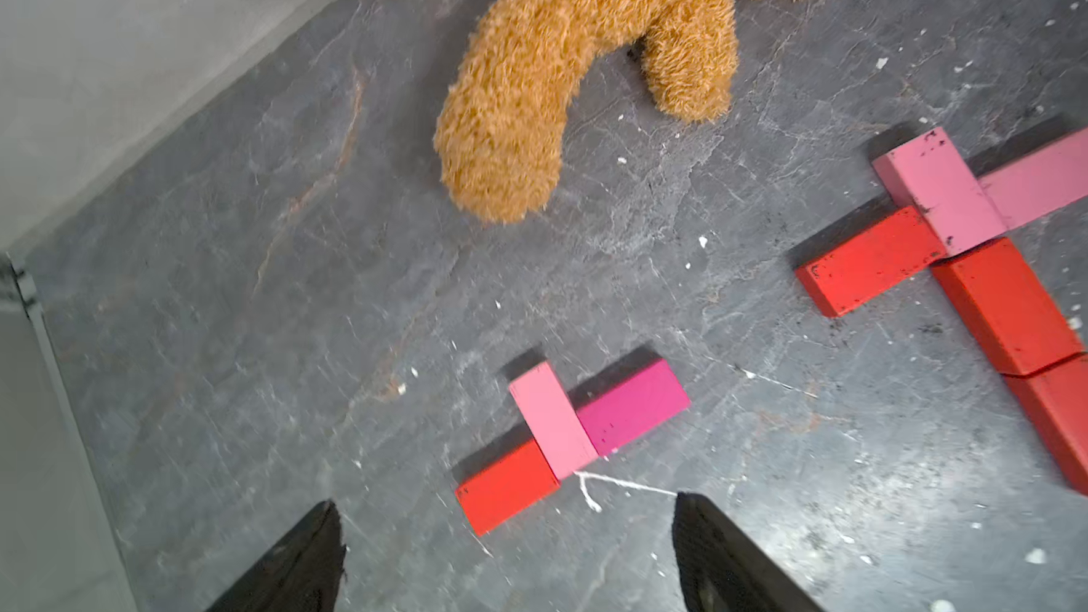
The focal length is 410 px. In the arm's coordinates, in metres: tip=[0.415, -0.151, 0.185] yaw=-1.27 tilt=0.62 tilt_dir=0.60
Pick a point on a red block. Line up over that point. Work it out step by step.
Red block: pixel (897, 248)
Going straight down, the gripper lands at: (562, 415)
Error right in the image ≈ 0.177 m
Error up in the image ≈ 0.084 m
Image right, in the arm's axes = (cos(yaw), sin(yaw)) = (cos(-1.27), sin(-1.27)) = (0.296, -0.955)
Image up, in the arm's axes = (-sin(yaw), cos(yaw)) = (0.955, 0.296)
Move = error right * image right + error up * image up = 0.177 * (0.296, -0.955) + 0.084 * (0.955, 0.296) = (0.133, -0.144) m
Target = tip + move = (0.415, -0.151) + (0.133, -0.144) = (0.548, -0.295) m
Distance to move = sqrt(0.133^2 + (-0.144)^2) = 0.196 m
Already lined up (within 0.02 m)? 0.196 >= 0.02, so no
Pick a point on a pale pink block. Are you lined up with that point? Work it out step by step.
Pale pink block: pixel (925, 174)
Going straight down, the gripper lands at: (562, 415)
Error right in the image ≈ 0.192 m
Error up in the image ≈ 0.120 m
Image right, in the arm's axes = (cos(yaw), sin(yaw)) = (cos(-1.27), sin(-1.27)) = (0.296, -0.955)
Image up, in the arm's axes = (-sin(yaw), cos(yaw)) = (0.955, 0.296)
Move = error right * image right + error up * image up = 0.192 * (0.296, -0.955) + 0.120 * (0.955, 0.296) = (0.171, -0.148) m
Target = tip + move = (0.415, -0.151) + (0.171, -0.148) = (0.586, -0.299) m
Distance to move = sqrt(0.171^2 + (-0.148)^2) = 0.226 m
Lined up (within 0.02 m)? 0.226 >= 0.02, so no
